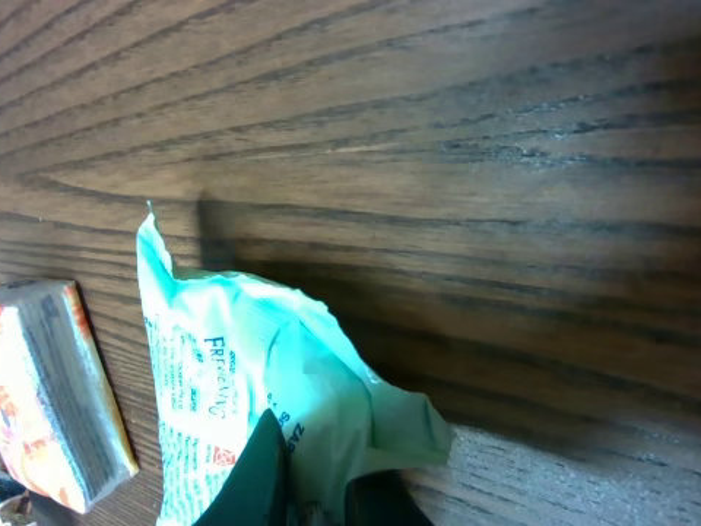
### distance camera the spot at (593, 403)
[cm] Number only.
8.2

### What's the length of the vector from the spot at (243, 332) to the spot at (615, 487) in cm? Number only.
7.3

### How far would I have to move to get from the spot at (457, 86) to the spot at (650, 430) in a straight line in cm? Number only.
6.4

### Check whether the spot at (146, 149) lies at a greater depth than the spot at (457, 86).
yes

